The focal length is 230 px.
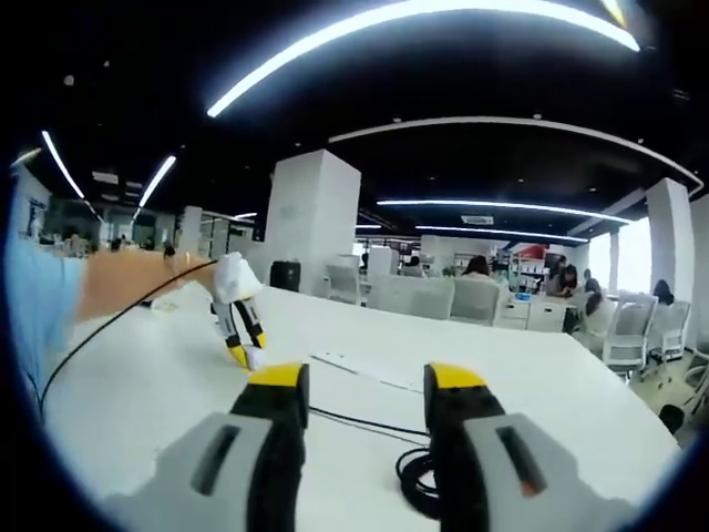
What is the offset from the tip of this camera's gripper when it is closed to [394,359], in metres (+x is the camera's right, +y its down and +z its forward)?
(0.057, 0.148, 0.358)

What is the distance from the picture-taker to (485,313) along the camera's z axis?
4.920 ft

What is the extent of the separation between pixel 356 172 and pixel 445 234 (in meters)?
2.232

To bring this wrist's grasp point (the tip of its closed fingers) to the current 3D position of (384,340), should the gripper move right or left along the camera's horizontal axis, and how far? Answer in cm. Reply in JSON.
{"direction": "right", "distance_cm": 4.7}

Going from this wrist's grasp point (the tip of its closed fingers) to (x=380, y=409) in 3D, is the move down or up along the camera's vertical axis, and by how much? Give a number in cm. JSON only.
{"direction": "down", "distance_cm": 14.6}

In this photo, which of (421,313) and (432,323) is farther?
(421,313)

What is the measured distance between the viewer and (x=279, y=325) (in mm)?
649

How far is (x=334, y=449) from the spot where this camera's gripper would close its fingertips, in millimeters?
162

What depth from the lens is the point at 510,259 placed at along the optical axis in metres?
4.123

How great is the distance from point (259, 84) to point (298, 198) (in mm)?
1832

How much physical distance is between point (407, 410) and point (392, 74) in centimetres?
248.3

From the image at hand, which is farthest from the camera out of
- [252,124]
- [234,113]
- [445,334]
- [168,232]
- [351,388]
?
[168,232]

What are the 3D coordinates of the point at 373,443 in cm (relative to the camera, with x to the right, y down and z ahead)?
(1.1, 20.1, 21.0)

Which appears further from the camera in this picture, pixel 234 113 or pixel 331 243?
pixel 331 243

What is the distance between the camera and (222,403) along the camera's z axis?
228mm

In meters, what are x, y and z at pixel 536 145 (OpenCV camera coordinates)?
(2.262, -1.594, 2.114)

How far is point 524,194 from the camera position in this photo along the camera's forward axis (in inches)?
137.98

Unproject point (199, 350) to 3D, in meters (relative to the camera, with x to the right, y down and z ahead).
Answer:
(-0.328, 0.167, 0.362)

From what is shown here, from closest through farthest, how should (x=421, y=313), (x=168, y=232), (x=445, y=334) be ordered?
1. (x=445, y=334)
2. (x=421, y=313)
3. (x=168, y=232)

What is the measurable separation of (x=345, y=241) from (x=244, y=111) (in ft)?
8.336

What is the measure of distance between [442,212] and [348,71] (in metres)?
3.449

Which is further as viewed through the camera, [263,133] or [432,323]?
[263,133]

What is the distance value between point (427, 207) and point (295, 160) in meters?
2.780

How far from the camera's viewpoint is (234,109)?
2152mm

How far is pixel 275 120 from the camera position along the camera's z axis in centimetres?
250.1

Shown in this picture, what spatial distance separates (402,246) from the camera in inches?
183.88

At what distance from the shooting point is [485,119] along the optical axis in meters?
1.953
